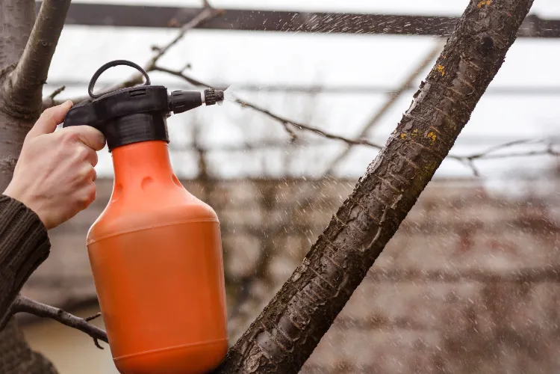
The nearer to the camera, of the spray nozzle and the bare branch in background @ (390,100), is the spray nozzle.
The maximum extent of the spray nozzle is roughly 15 cm.
